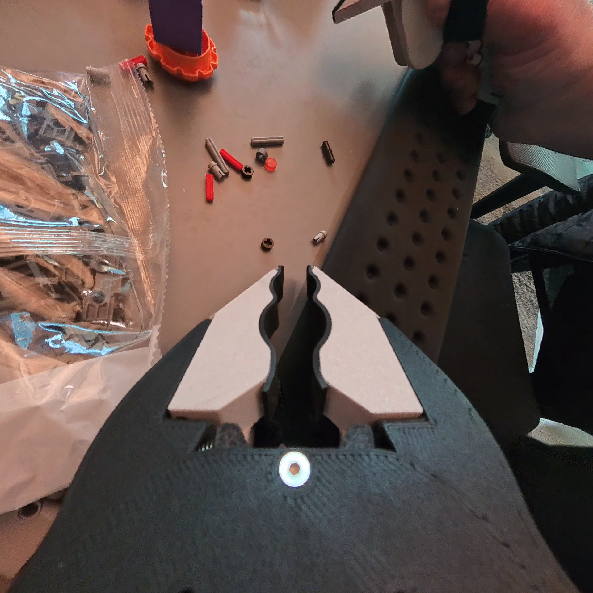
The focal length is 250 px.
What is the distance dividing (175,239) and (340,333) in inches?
4.21

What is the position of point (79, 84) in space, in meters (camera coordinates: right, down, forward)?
(-0.113, -0.110, 0.129)

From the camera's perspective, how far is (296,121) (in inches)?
7.22

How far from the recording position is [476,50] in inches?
7.53

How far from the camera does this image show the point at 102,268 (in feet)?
0.364

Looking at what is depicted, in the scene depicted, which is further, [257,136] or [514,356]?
[514,356]

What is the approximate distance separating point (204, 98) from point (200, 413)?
7.37 inches

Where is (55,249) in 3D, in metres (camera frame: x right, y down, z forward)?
(-0.095, -0.018, 0.098)

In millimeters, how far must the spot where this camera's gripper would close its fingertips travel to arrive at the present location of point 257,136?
98

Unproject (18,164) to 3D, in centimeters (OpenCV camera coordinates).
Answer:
(-11.6, -5.5, 10.4)

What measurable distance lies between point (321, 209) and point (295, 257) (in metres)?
0.044

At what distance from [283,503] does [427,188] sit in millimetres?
212

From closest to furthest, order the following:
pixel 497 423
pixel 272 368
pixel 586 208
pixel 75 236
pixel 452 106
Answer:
pixel 272 368, pixel 75 236, pixel 452 106, pixel 497 423, pixel 586 208

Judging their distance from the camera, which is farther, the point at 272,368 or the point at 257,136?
the point at 257,136

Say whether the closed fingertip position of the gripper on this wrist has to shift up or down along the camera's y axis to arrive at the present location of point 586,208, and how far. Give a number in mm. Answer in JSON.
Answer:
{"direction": "up", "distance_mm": 184}

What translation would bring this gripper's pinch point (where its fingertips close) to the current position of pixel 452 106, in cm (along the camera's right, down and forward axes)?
(13.8, -15.3, 7.0)

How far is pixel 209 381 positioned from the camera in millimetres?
71

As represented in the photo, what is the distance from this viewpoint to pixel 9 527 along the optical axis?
92 mm

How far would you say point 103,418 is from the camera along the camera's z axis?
9.1 cm

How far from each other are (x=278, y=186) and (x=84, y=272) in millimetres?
119

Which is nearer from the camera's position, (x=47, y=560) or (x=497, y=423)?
(x=47, y=560)

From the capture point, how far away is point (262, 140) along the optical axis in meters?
0.165

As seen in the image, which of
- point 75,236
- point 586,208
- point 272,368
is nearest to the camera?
point 272,368

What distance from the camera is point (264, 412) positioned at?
0.073 meters

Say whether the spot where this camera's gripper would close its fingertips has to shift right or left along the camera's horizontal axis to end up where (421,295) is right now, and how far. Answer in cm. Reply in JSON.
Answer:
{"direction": "right", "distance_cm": 8.3}

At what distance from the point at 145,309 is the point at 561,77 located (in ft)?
1.028

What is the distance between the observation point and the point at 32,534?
0.307ft
